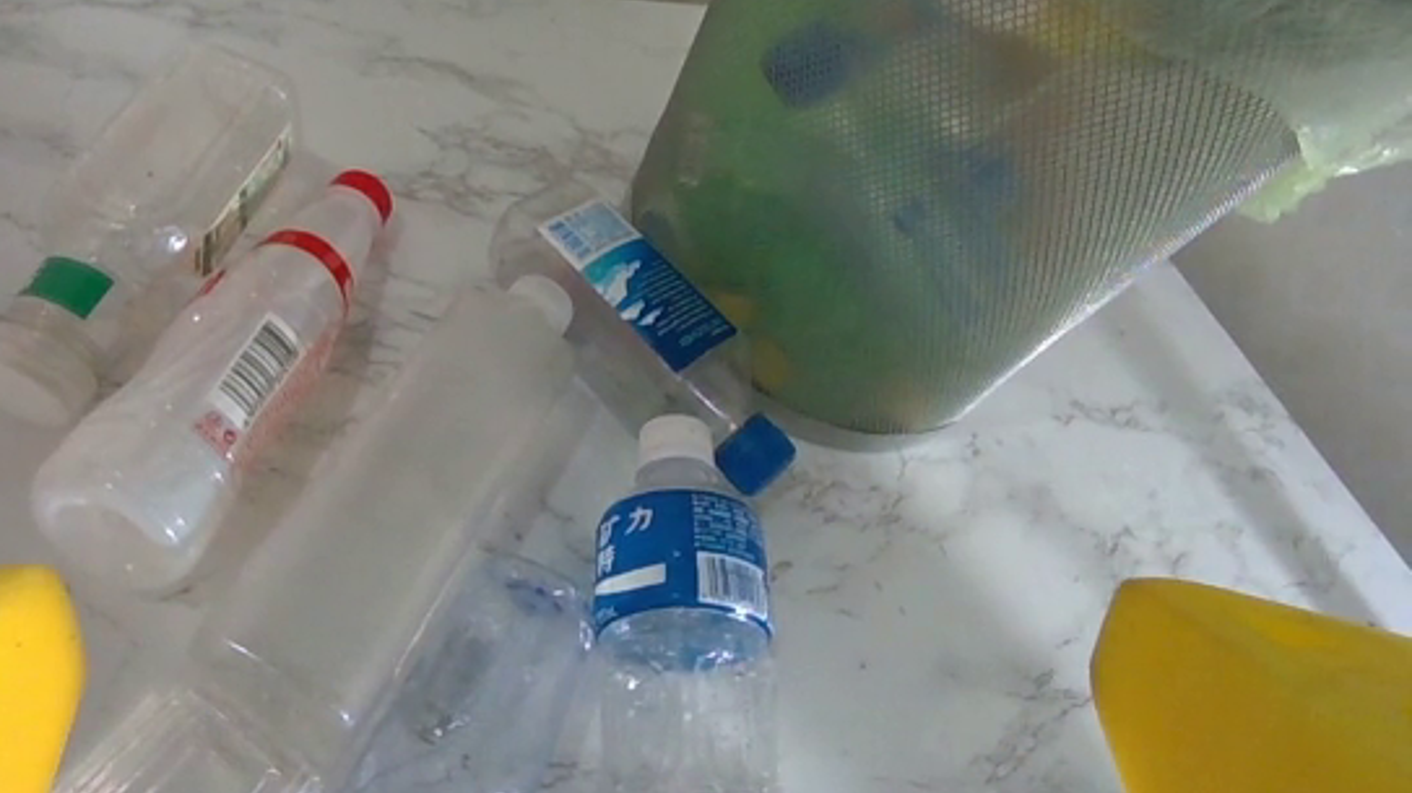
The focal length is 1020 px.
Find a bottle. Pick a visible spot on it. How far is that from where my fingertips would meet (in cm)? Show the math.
Where the fingertips would meet: at (586, 627), depth ≈ 9.5 cm
Bottle: at (139, 490), depth ≈ 30.4 cm
Forward = object depth - fingertip depth = 30.4 - 9.5 = 20.9 cm
Right of the fingertips ≈ -13.2 cm
Down from the fingertips ≈ 2.4 cm
Straight-line distance = √(forward² + right² + down²) = √(20.9² + (-13.2)² + 2.4²) = 24.8 cm
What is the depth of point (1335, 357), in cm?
67.2
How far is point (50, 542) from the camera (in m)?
0.319
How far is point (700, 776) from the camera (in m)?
0.367
